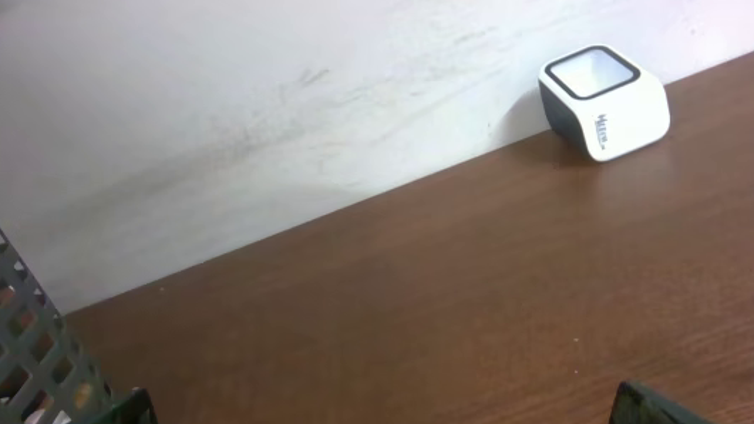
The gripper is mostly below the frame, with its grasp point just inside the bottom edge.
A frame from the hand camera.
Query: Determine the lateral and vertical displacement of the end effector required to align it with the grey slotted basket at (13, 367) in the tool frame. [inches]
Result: 9.4 inches left, 5.0 inches down.
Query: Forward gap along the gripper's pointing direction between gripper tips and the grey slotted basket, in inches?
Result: Approx. 6.2 inches.
